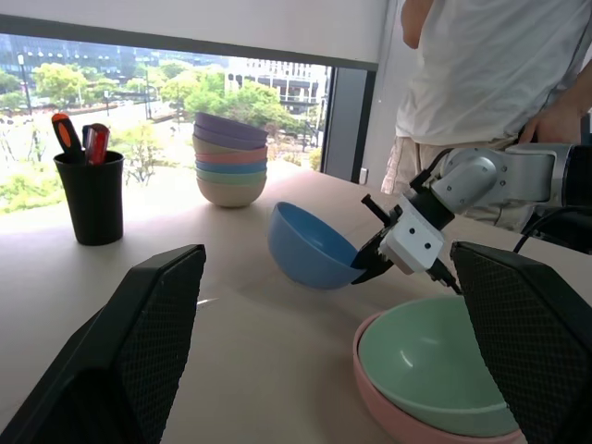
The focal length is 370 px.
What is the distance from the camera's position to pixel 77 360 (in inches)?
2.22

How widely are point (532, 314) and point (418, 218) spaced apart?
10.87 inches

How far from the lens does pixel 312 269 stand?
377mm

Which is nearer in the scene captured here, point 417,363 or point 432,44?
point 417,363

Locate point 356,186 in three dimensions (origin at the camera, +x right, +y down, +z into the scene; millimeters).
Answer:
(144, -89, 871)

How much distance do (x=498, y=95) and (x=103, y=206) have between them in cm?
86.1

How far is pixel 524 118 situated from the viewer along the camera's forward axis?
2.742 ft

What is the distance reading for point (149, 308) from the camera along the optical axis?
0.067m

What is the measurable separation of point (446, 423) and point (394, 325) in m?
0.114

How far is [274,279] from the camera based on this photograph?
448 mm

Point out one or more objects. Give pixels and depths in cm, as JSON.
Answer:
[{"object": "pink bowl", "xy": [388, 417], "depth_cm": 23.2}]

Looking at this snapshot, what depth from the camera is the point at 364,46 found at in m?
1.298

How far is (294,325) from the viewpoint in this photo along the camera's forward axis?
14.76 inches

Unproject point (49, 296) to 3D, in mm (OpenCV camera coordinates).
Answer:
(-263, 78, 385)

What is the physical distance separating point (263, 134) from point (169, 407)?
0.593m

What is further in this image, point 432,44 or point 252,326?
point 432,44

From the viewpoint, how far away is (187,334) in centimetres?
8.7

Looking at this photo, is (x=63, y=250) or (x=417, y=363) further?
(x=63, y=250)
